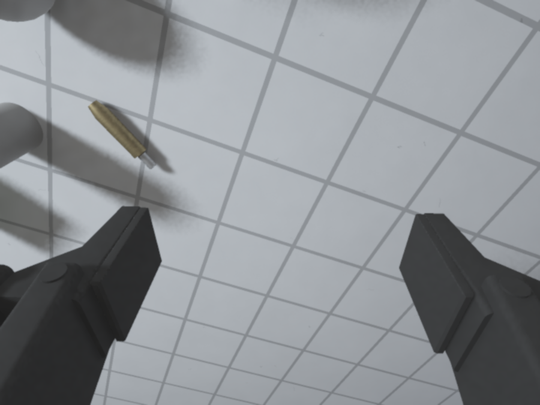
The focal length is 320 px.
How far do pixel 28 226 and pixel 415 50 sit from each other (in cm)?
28.2

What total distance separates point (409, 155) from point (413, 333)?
17.6 cm

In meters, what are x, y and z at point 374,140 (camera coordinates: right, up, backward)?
(0.063, 0.037, -0.189)

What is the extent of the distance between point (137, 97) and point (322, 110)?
106 millimetres

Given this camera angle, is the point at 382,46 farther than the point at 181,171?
No

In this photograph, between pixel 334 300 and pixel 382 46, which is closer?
pixel 382 46

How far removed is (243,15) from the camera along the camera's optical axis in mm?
158

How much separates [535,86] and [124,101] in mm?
228

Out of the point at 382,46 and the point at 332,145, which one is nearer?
the point at 382,46

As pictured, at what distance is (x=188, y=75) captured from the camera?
0.174 meters

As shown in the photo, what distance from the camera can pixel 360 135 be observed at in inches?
7.40

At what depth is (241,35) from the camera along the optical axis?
0.162 meters

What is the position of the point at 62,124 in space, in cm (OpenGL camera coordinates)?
(-12.6, 4.7, -19.2)

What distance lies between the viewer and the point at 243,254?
24.2cm

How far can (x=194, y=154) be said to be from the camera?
0.199 m

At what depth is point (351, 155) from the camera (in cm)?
19.5

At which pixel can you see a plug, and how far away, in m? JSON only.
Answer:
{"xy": [121, 133], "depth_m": 0.184}

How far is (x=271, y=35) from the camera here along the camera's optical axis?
0.162 metres
